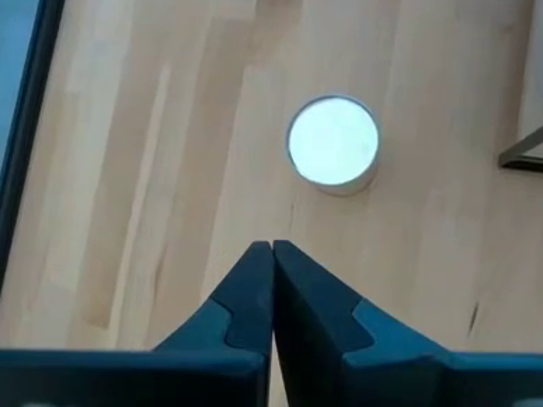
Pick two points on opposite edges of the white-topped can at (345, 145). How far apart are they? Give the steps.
Physical size ~ 6.6 cm
Edges: (286, 145), (379, 145)
Size in pixels = 379 - 286 = 93 px
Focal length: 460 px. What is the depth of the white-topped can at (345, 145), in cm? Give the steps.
Distance from the camera = focal length * physical size / size in pixels = 460 * 6.6 / 93 = 32.6 cm
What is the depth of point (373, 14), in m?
0.427
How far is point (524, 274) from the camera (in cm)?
36.5
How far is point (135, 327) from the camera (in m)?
0.463
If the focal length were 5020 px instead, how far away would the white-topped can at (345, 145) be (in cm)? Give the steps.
Distance from the camera = focal length * physical size / size in pixels = 5020 * 6.6 / 93 = 356.3 cm
